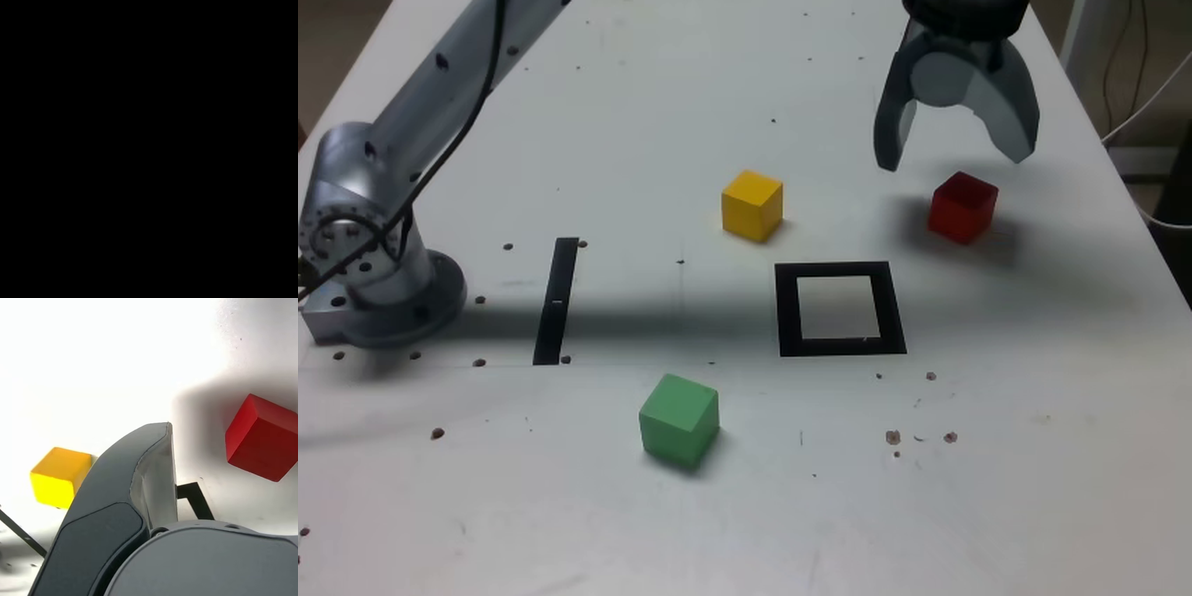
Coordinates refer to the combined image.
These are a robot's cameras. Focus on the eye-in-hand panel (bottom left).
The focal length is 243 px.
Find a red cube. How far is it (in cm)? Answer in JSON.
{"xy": [268, 437], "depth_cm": 15.2}
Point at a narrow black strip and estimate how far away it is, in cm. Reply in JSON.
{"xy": [10, 526], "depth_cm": 34.1}
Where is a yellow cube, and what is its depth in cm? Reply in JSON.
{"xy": [60, 475], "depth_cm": 21.0}
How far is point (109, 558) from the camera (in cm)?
6.2
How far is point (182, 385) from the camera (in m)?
0.184
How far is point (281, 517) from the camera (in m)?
0.247
